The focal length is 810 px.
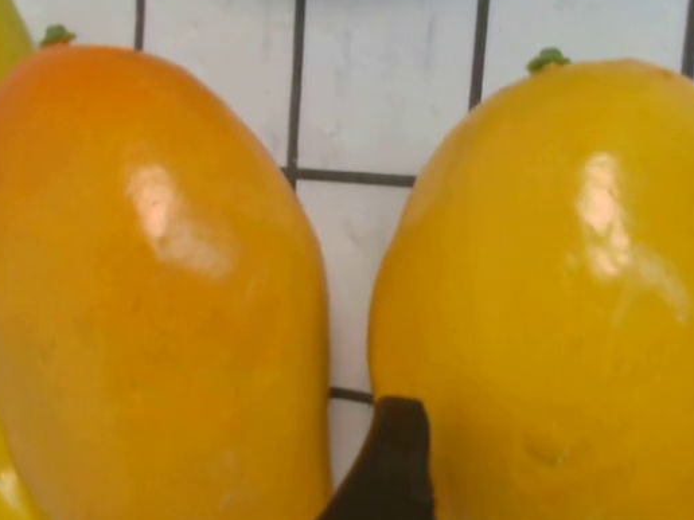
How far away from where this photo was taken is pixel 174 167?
0.132 meters

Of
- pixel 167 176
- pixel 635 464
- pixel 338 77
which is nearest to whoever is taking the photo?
pixel 635 464

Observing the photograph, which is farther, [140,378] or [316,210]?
[316,210]

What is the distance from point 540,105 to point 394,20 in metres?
0.066

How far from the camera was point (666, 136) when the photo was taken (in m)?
0.108

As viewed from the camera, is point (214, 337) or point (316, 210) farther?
point (316, 210)

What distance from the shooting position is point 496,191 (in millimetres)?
113

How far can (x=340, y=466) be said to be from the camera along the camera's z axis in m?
0.185

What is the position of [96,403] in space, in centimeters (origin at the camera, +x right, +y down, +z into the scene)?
(-4.1, 2.4, 13.5)

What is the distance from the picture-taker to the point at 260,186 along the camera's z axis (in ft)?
0.465

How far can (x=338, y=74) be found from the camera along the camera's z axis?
0.178 meters

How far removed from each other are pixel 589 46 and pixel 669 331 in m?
0.075

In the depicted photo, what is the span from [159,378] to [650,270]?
7.7cm

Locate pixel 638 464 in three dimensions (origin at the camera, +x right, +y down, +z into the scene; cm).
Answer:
(3.8, 2.7, 10.4)

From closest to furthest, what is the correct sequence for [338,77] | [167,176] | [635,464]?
[635,464] → [167,176] → [338,77]

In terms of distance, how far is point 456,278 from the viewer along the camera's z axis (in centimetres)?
11.4

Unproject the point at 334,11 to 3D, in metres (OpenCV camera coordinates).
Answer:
(-0.003, -0.053, 0.177)

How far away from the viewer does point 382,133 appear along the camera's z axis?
17.5 centimetres

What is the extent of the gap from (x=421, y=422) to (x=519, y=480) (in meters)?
0.020

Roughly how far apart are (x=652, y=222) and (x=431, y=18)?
0.267ft

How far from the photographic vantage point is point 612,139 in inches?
4.24

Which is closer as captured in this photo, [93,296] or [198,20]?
[93,296]

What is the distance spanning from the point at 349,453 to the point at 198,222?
0.077m
